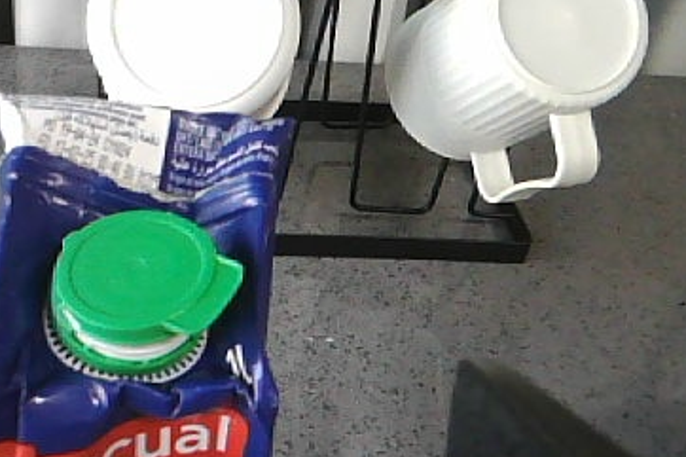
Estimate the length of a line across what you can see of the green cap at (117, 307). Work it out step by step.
True span ~ 3.2 cm
Opposite edges: (78, 357), (188, 220)
Apparent span = sqrt((188 - 78)**2 + (357 - 220)**2) = 176 px
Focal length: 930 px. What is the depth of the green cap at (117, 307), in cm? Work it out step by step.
Distance = focal length * true span / apparent span = 930 * 3.2 / 176 = 16.9 cm
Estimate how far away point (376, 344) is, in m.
0.423
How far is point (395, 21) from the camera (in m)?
0.574
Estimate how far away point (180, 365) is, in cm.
17.3
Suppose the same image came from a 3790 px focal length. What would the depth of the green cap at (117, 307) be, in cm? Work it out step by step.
Distance = focal length * true span / apparent span = 3790 * 3.2 / 176 = 68.9 cm
